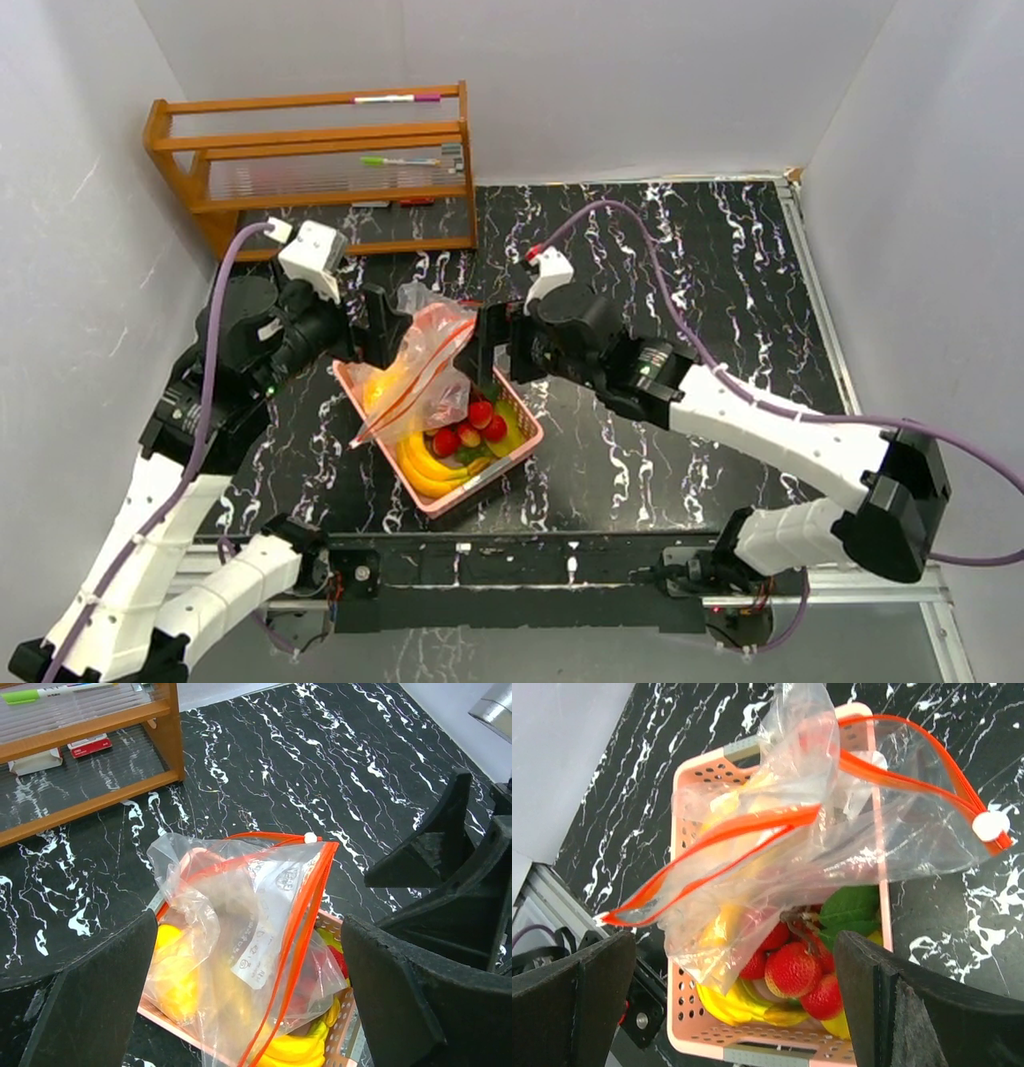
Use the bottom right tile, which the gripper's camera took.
How far do I shift left or right to line up with the white slider near (989, 825)? Answer: About 14.0 cm right.
Still short of the white slider near (989, 825) after the jaws advance 10 cm straight ahead? Return a boolean. Answer: false
